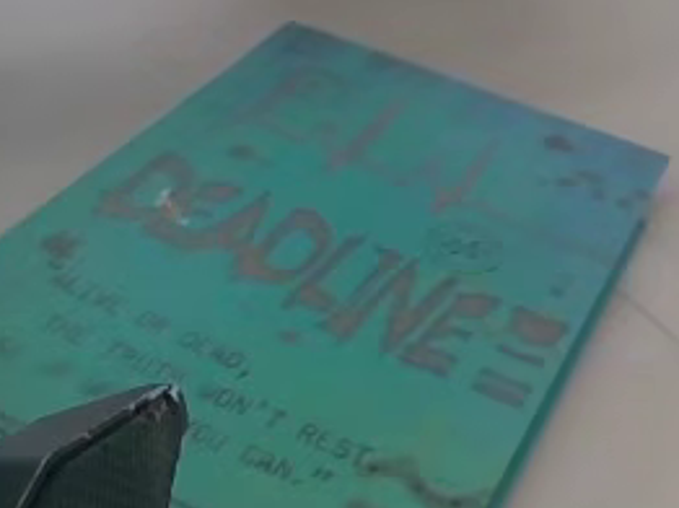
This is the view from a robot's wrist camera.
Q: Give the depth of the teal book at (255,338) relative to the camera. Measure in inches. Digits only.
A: 10.9
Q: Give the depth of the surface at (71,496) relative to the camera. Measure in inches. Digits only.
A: 3.0
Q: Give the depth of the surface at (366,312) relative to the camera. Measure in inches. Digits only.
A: 11.3
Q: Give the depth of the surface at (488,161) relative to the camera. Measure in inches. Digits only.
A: 13.6
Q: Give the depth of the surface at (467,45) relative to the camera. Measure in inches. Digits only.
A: 17.9
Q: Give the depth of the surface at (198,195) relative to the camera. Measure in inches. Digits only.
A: 12.7
